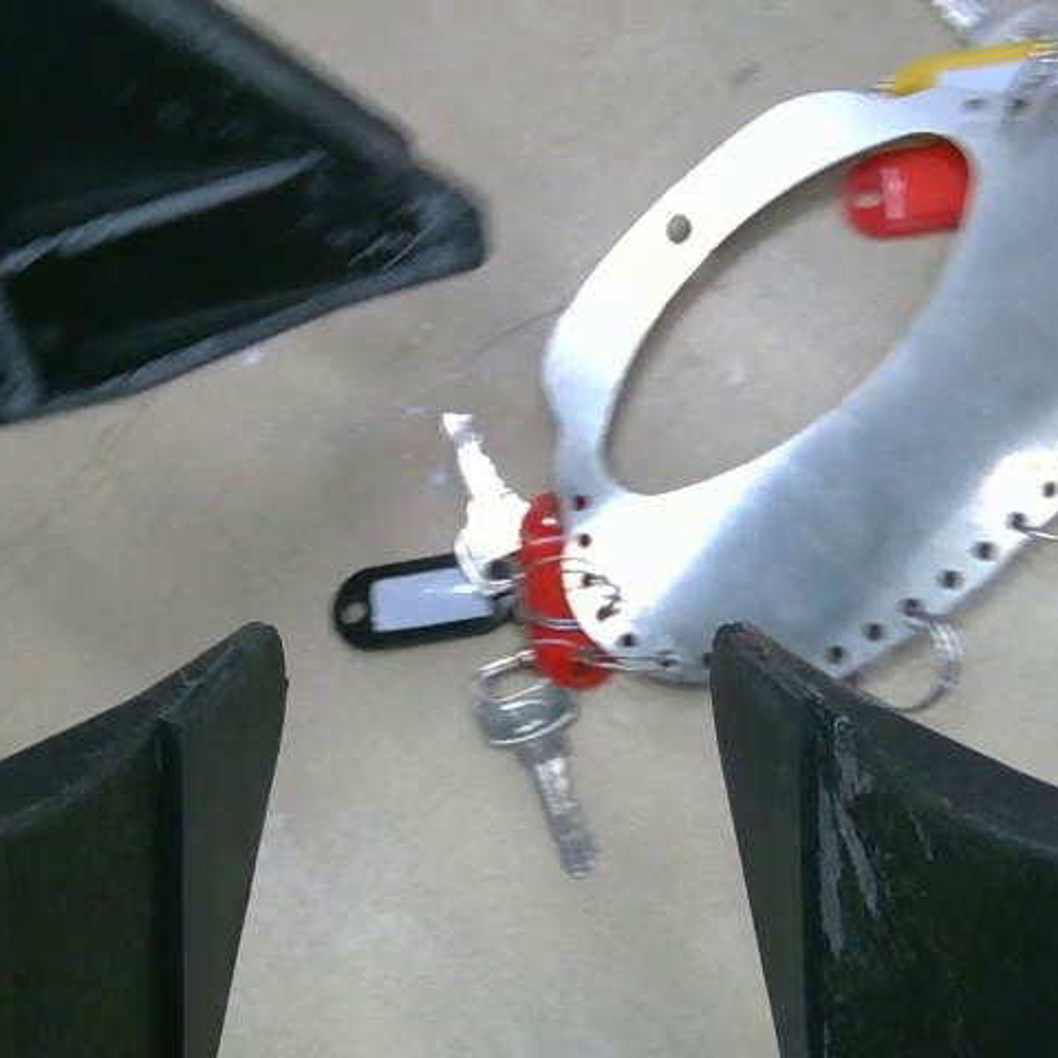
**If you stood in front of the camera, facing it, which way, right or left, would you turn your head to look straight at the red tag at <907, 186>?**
left

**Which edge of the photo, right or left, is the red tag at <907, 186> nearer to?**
right

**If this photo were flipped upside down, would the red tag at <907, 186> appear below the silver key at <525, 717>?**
yes

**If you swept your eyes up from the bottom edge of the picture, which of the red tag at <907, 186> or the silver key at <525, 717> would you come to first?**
the silver key

